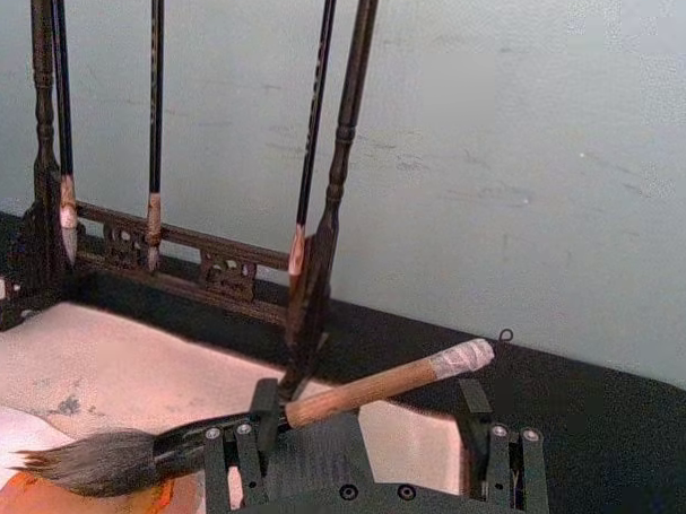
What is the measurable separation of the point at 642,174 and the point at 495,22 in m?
0.193

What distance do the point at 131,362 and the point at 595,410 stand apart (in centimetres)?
39.8

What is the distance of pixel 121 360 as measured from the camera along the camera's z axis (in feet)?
1.182

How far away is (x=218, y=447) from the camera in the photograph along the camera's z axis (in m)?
0.133

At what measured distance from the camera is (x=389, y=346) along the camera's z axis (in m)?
0.443

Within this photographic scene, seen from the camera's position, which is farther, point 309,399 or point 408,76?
point 408,76

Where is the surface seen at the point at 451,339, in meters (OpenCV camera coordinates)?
(0.115, 0.087, 0.470)

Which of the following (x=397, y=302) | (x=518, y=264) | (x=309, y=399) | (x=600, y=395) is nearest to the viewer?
(x=309, y=399)

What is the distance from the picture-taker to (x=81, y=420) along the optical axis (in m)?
0.298

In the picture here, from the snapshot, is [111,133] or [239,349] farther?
[111,133]

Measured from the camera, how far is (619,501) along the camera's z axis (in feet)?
0.990

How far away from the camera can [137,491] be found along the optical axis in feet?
0.787

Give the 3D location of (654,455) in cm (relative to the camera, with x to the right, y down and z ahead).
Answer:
(24.5, 15.7, 34.6)

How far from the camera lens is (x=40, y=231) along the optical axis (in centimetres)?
38.1

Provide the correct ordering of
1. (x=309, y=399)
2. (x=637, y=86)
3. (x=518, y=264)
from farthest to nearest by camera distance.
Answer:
(x=518, y=264), (x=637, y=86), (x=309, y=399)

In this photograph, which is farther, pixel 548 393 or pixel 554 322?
pixel 554 322

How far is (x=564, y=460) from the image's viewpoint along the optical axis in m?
0.330

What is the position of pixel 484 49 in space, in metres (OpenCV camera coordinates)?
(0.129, -0.190, 0.400)

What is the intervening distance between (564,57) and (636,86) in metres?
0.066

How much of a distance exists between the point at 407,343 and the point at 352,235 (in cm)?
13.3

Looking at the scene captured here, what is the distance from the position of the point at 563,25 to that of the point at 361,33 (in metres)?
0.217

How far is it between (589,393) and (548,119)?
25.9 centimetres

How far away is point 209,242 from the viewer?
0.353 metres
